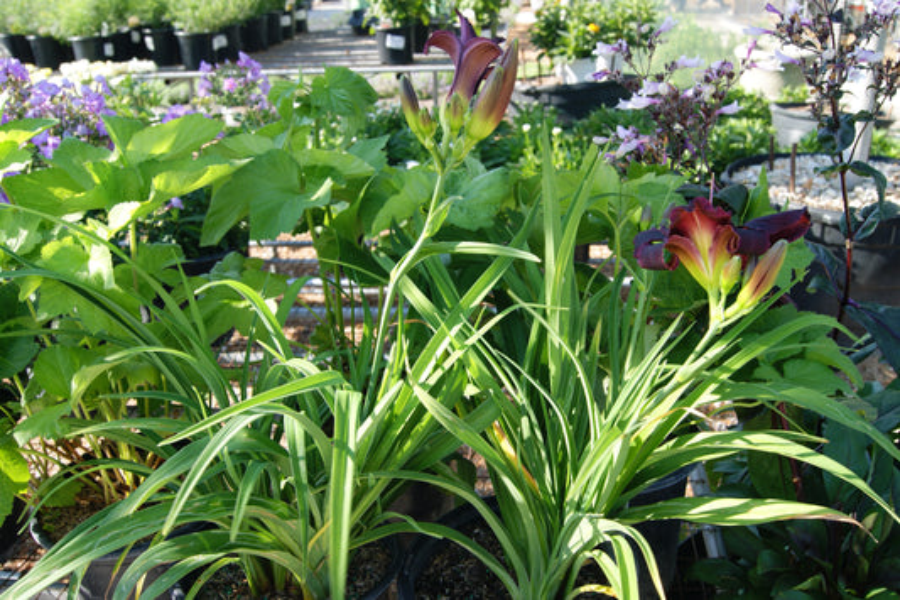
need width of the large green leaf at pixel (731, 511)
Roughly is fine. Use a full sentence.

Width-wise, the large green leaf at pixel (731, 511) comes in at 0.02 meters.

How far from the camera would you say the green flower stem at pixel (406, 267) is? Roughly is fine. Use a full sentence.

The green flower stem at pixel (406, 267) lies at roughly 0.95 meters from the camera.

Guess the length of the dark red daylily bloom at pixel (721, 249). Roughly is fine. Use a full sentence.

The real-world length of the dark red daylily bloom at pixel (721, 249) comes to approximately 0.13 meters.

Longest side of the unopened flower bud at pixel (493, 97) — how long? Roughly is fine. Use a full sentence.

Taking its longest dimension, the unopened flower bud at pixel (493, 97) measures about 0.08 meters.

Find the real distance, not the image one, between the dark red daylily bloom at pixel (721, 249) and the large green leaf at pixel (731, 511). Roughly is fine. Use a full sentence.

From the dark red daylily bloom at pixel (721, 249) to the large green leaf at pixel (731, 511) it is 0.21 meters.

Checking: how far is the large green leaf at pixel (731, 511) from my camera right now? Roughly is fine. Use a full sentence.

Measured from the camera, the large green leaf at pixel (731, 511) is 0.95 meters away.

